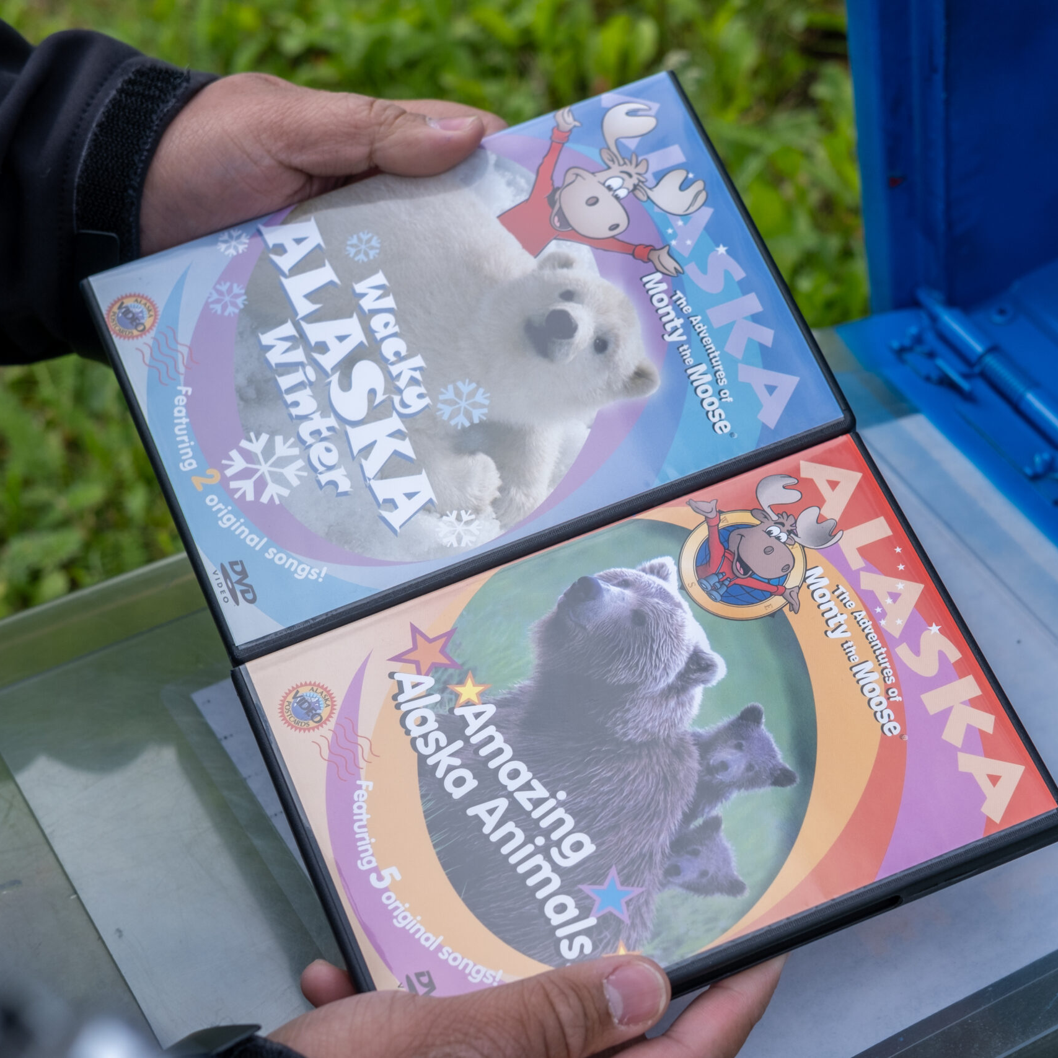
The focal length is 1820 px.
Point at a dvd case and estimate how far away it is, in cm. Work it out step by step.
Location: (649, 739)
Edge pixels: (287, 809), (992, 676)
Span in pixels = √((992 − 287)² + (809 − 676)²) = 717 px
True span ≈ 19.2 cm
Depth = focal length × true span ÷ span in pixels = 1820 × 19.2 ÷ 717 = 48.7 cm
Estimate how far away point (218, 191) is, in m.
0.597
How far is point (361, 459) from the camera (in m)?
0.523
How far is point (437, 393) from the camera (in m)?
0.530
